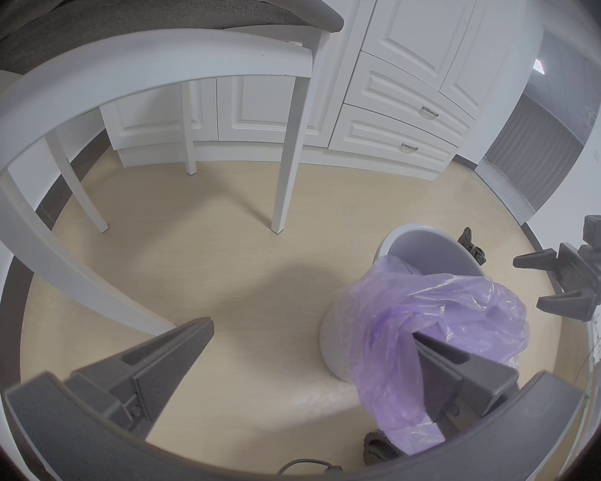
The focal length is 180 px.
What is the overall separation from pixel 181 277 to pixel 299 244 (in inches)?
11.29

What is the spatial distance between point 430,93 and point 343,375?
3.092ft

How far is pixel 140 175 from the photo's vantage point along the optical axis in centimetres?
47.4

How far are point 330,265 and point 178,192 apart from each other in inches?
19.32

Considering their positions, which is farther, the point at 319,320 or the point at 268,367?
the point at 319,320

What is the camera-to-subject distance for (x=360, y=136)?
620 millimetres

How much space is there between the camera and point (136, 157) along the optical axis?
46.5 centimetres

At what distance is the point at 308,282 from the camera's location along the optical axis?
1.329 feet

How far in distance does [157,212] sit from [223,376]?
0.439m

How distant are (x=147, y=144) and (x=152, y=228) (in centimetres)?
32.5

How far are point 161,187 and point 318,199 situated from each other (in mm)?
512

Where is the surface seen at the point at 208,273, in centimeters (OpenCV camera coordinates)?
(-19.8, 7.3, 36.0)

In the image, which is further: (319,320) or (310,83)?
(319,320)

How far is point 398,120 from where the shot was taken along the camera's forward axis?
1.891ft

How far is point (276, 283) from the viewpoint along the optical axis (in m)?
0.386

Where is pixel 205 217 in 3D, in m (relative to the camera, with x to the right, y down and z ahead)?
(-0.252, -0.059, 0.442)

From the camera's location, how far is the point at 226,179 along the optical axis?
1.786ft

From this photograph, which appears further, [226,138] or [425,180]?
[425,180]

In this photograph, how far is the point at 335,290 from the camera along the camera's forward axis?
40.6 cm

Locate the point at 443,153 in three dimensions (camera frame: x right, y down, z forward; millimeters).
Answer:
(776, -457, 760)

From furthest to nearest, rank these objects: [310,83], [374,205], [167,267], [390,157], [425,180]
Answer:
[425,180] → [390,157] → [374,205] → [167,267] → [310,83]

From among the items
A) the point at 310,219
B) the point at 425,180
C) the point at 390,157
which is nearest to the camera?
the point at 310,219

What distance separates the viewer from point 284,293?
14.86 inches
